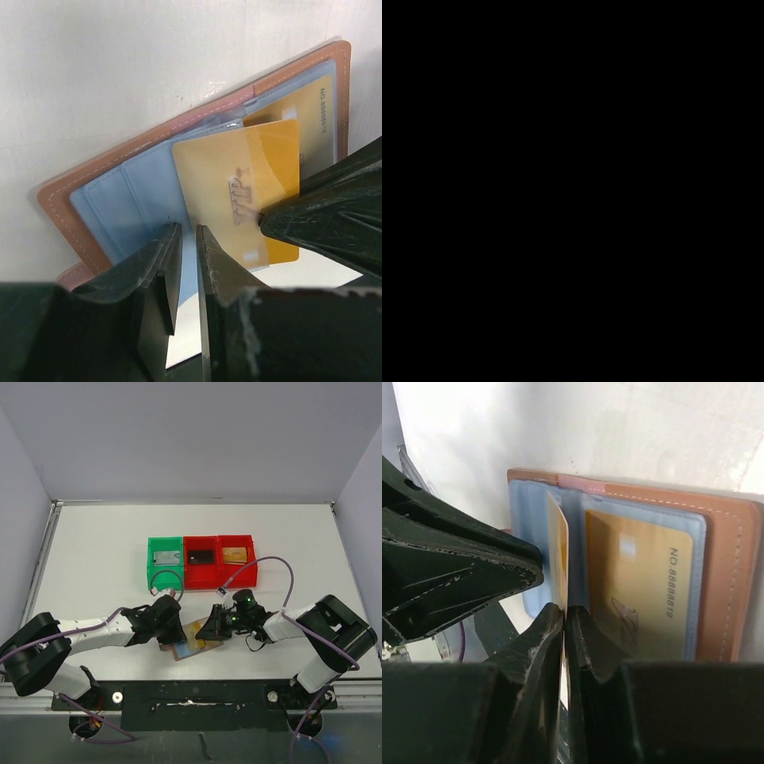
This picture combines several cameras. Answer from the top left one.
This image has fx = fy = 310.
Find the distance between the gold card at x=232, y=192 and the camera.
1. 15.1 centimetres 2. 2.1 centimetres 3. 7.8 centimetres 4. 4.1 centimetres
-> 1.
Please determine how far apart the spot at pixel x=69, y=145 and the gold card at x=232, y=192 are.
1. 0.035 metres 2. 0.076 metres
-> 2.
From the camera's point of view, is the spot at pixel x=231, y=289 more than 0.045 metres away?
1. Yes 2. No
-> 1.
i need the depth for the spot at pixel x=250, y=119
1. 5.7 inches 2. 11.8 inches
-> 1.
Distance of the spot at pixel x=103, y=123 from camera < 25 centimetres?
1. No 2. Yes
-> 2.
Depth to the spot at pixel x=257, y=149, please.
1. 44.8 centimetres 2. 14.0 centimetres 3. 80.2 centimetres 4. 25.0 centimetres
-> 2.
